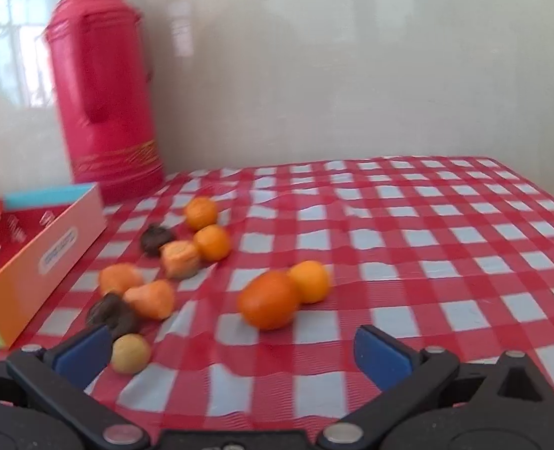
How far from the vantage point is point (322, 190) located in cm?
50.0

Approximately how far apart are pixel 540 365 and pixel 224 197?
0.421 metres

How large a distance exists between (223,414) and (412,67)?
24.19 inches

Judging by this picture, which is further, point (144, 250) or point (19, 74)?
point (19, 74)

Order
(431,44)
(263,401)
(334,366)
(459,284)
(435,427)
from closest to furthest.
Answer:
1. (435,427)
2. (263,401)
3. (334,366)
4. (459,284)
5. (431,44)

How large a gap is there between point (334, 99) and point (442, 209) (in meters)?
0.288

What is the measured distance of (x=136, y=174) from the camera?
525 mm

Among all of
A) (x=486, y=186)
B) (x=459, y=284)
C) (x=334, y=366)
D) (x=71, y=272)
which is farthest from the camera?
(x=486, y=186)

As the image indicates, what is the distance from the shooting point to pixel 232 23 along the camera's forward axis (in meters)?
0.560

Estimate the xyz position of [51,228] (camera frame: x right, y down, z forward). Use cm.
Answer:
(-21.8, 0.2, 31.7)

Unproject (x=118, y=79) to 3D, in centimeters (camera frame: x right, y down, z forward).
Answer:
(-21.8, -20.8, 46.3)

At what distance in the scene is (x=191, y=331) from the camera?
255 millimetres

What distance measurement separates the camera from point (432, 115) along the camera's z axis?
0.620 metres

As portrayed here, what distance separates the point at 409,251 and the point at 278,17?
17.49 inches

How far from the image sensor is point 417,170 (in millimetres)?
563

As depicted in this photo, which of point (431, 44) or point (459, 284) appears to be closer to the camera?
point (459, 284)

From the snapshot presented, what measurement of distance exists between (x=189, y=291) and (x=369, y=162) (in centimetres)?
41.7

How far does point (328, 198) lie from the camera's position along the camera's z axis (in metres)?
0.470

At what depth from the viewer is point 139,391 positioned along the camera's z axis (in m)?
0.206

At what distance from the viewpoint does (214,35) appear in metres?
0.568

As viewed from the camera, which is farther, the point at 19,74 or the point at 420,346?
the point at 19,74

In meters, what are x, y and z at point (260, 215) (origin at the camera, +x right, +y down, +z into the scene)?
(-0.019, -0.011, 0.433)

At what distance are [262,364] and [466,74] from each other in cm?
62.7
